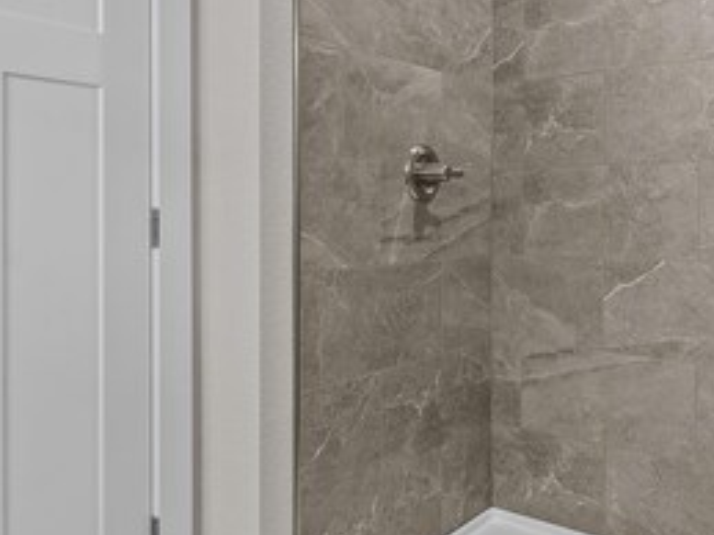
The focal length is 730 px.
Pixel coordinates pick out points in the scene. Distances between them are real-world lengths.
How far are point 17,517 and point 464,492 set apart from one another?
4.46ft

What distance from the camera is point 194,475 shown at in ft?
6.41

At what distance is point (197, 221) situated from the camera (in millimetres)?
1908

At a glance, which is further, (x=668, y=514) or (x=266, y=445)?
(x=668, y=514)

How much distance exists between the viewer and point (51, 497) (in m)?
1.71

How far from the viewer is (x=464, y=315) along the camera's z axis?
2.41m

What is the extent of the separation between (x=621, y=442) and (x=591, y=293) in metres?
0.47

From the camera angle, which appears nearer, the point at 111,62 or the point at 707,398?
the point at 111,62

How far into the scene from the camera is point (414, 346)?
2.23 meters

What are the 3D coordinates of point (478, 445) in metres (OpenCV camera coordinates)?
(0.43, 0.61, 2.53)

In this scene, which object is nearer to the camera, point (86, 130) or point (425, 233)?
point (86, 130)

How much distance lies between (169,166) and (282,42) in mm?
402

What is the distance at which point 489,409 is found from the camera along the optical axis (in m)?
2.56

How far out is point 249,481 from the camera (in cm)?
184

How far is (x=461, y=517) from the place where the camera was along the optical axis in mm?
2483

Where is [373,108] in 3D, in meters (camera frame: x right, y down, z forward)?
(0.06, -0.45, 2.05)

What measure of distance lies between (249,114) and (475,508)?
157cm

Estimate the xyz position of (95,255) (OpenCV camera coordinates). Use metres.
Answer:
(-0.56, -0.04, 1.73)

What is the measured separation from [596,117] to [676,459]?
1.08 metres

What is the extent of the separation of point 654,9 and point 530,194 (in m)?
0.70

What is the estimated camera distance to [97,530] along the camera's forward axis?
70.2 inches
